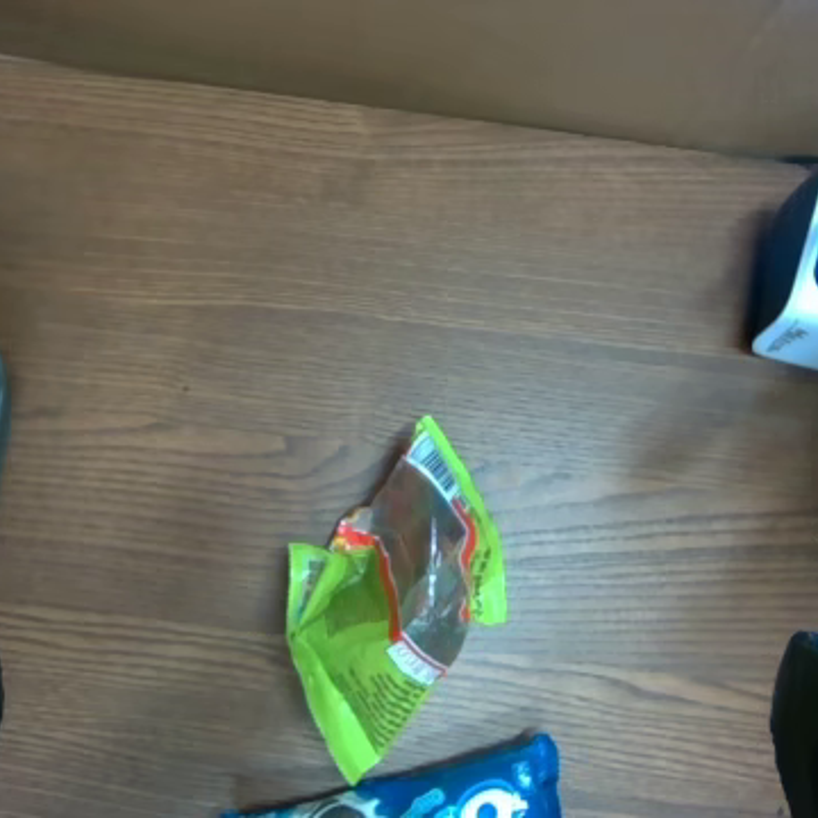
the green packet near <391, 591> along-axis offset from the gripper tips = 25.0 cm
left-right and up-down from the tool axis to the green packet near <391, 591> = 0.7 cm to the right, 19.5 cm down
